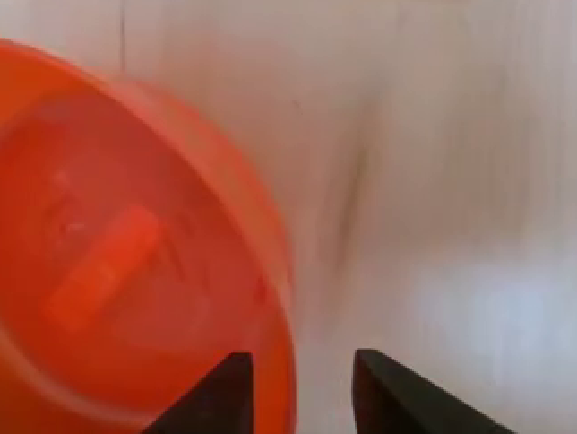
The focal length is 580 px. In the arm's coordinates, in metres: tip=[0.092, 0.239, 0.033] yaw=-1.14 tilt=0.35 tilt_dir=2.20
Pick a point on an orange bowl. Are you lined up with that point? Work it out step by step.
Orange bowl: pixel (29, 251)
Going straight down, the gripper lands at: (342, 288)
Error right in the picture ~ -0.081 m
Error up in the picture ~ 0.004 m
Picture right, in the arm's axes = (cos(yaw), sin(yaw)) = (cos(-1.14), sin(-1.14)) = (0.418, -0.909)
Picture up, in the arm's axes = (-sin(yaw), cos(yaw)) = (0.909, 0.418)
Move = error right * picture right + error up * picture up = -0.081 * (0.418, -0.909) + 0.004 * (0.909, 0.418) = (-0.030, 0.075) m
New position = tip + move = (0.092, 0.239) + (-0.030, 0.075) = (0.062, 0.314) m
Distance to move = sqrt((-0.030)**2 + 0.075**2) = 0.081 m
Lined up (within 0.02 m)? 0.081 >= 0.02, so no
